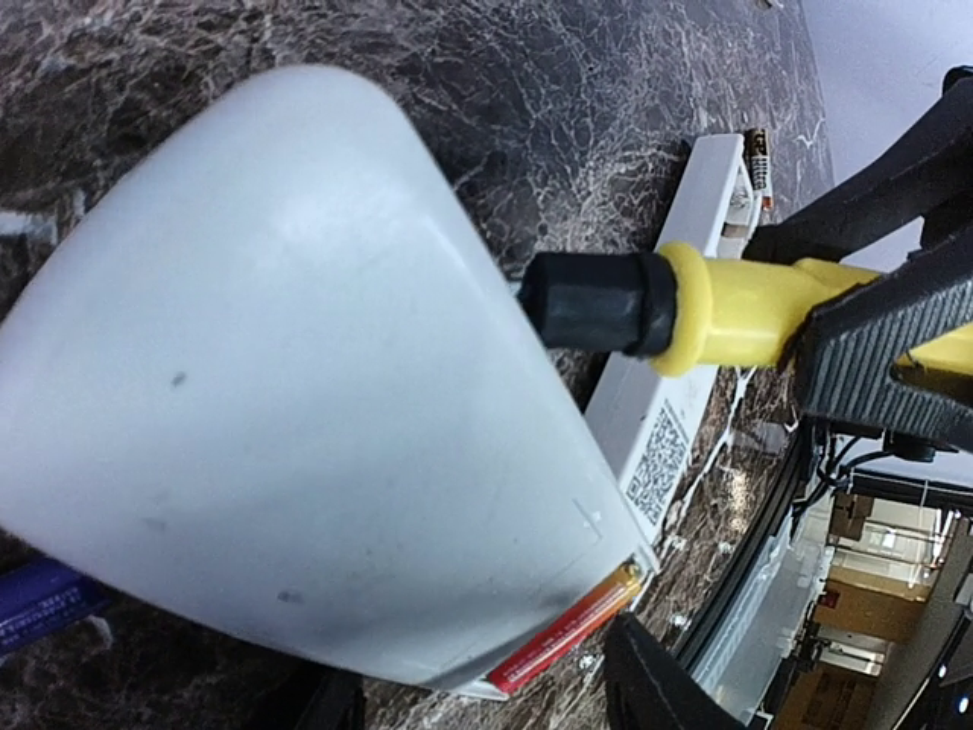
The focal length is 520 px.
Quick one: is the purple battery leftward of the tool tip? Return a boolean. true
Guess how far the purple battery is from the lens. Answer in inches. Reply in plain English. Depth: 2.0 inches.
